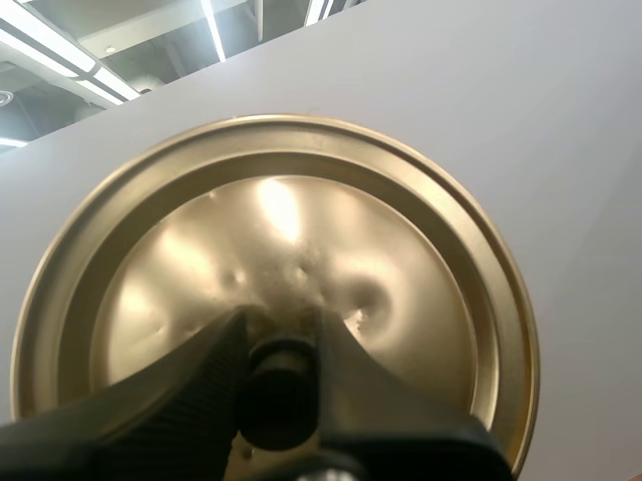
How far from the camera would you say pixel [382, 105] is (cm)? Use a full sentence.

Relative to the camera, pixel [382, 105] sits at a depth of 45.3 centimetres.

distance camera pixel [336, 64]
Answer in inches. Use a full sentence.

The range from the camera to pixel [336, 64] is 17.2 inches.

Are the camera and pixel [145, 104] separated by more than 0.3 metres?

Yes

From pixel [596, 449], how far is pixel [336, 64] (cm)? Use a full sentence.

The actual distance between pixel [596, 449] and pixel [336, 64] is close to 66.3 centimetres.

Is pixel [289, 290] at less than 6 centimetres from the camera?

No

